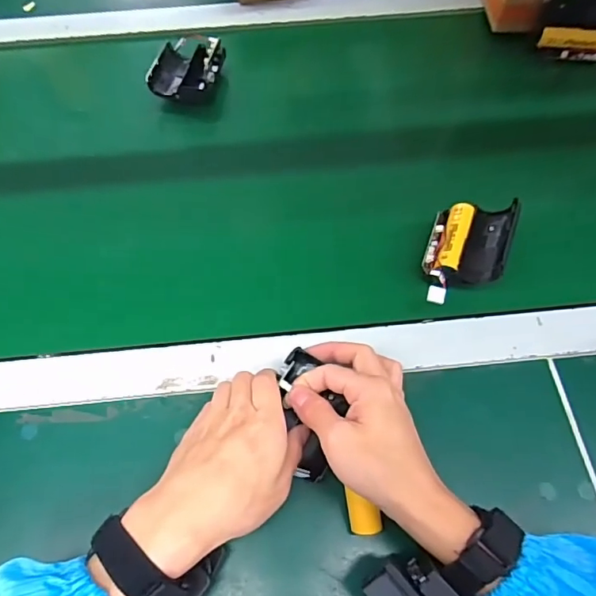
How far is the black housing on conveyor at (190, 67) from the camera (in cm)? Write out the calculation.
Opposite edges: (147, 71), (221, 70)
Real span ≈ 8.0 cm
Span in the image = √((221 - 147)² + (71 - 70)²) = 74 px
Focal length ≈ 490 px
Depth = focal length × real span / span in the image = 490 × 8.0 / 74 = 53.0 cm
